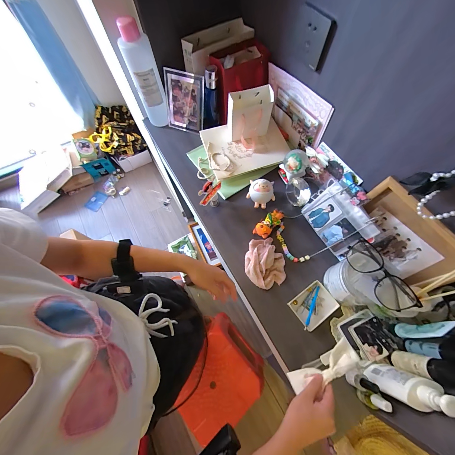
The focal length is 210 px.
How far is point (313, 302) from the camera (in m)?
0.48
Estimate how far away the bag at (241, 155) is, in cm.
63.8
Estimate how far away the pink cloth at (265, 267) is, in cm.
51.3
